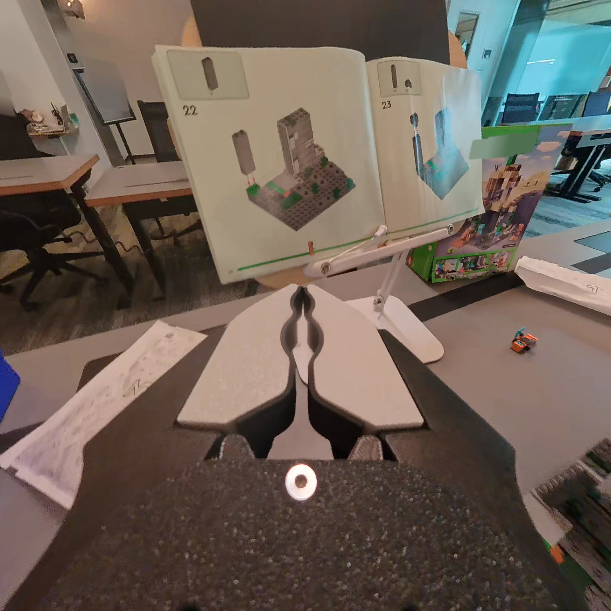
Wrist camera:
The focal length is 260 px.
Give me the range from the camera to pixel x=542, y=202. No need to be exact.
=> 299 cm
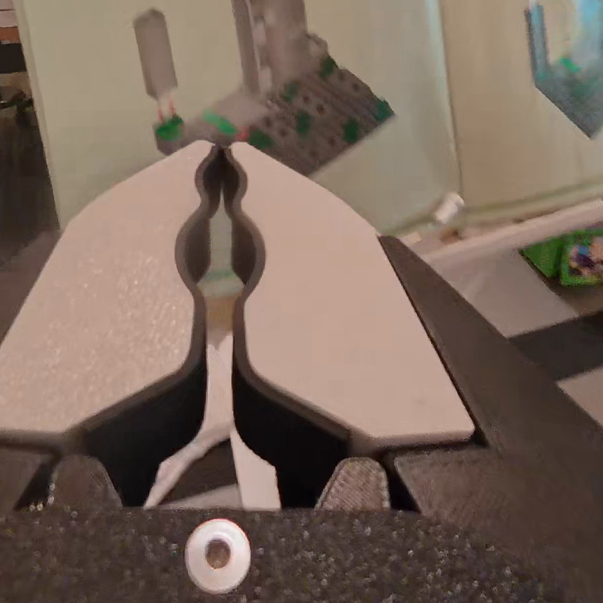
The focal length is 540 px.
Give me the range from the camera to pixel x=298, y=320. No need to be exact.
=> 8 cm
